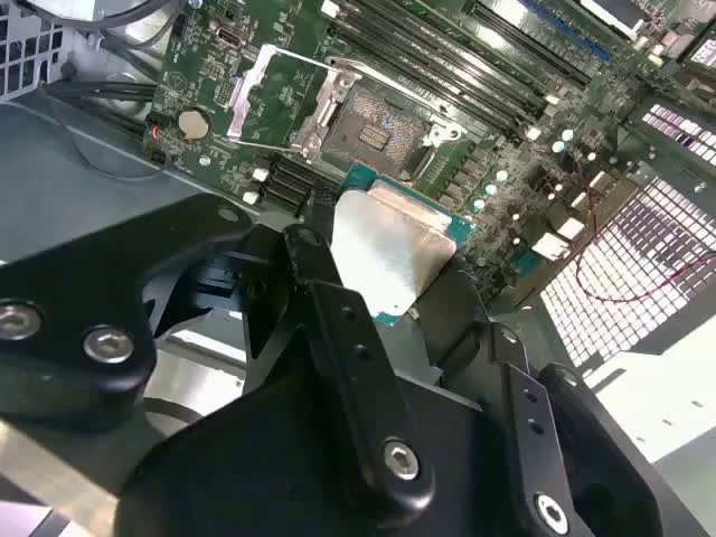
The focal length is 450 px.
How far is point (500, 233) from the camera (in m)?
0.349
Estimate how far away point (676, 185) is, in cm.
26.3
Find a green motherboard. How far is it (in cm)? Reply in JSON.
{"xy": [483, 103], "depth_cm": 29.1}
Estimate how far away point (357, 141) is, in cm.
30.6
